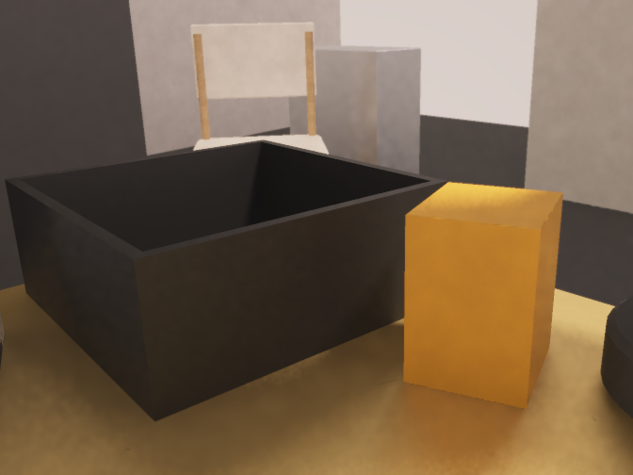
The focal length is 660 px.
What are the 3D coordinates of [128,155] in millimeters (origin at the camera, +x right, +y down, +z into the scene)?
(-245, -108, 874)

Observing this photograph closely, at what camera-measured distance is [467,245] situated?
30.2cm

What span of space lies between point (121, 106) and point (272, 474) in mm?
676

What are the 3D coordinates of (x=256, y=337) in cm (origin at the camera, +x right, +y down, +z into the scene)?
(-3.1, 5.2, 34.4)

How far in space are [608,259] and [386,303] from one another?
7.318ft

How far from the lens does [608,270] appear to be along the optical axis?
7.457 ft

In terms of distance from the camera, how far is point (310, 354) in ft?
1.22

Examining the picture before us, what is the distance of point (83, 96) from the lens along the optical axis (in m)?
0.82

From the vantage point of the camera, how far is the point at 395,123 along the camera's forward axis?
95.65 inches

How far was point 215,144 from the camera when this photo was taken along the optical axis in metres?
2.27

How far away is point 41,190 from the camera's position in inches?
18.05

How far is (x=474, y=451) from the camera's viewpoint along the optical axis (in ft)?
0.94

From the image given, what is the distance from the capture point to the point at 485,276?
0.993ft

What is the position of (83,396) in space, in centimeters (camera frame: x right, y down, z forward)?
(-11.9, 8.1, 34.3)

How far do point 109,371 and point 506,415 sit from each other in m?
0.21
